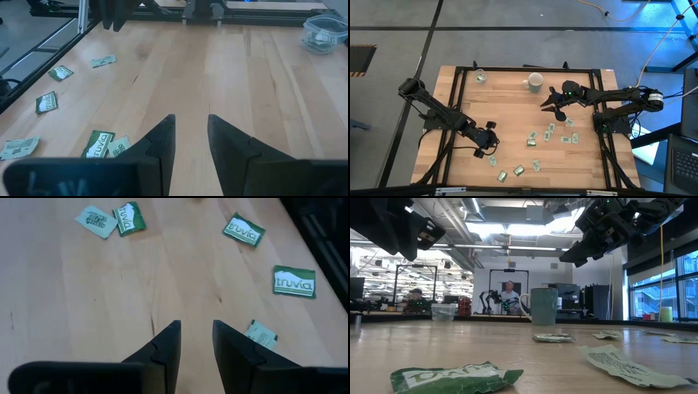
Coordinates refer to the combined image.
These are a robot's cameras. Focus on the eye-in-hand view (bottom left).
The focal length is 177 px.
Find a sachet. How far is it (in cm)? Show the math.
Location: (261, 333)
Edge pixels: (248, 326), (275, 342)
Apparent size = sqrt((275 - 248)^2 + (342 - 326)^2) = 31 px
Physical size ≈ 3.5 cm
Depth = focal length * physical size / apparent size = 177 * 3.5 / 31 = 20.0 cm
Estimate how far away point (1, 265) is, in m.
0.235
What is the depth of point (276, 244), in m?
0.244
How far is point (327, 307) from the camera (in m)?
0.217
